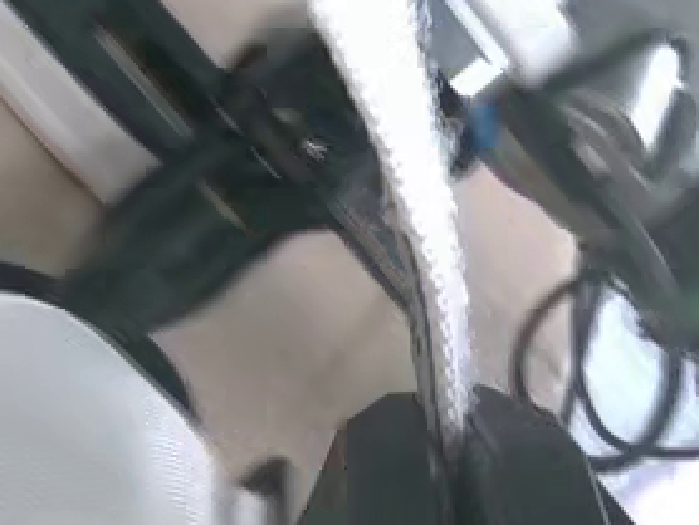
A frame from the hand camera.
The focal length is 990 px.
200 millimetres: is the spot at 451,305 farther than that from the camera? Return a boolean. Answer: false
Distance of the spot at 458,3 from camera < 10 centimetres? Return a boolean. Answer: false
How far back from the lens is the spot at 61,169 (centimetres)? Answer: 31.7
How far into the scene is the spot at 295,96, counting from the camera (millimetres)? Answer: 241
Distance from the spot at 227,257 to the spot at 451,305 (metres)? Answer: 0.168
